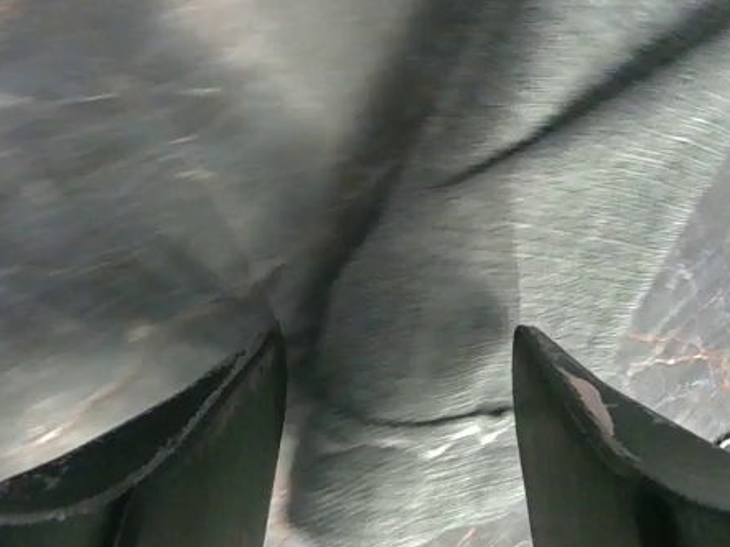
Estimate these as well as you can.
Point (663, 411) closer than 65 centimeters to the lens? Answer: yes
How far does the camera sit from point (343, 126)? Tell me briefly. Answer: About 13.5 centimeters.
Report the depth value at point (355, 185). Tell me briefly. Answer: About 14.3 centimeters from the camera.
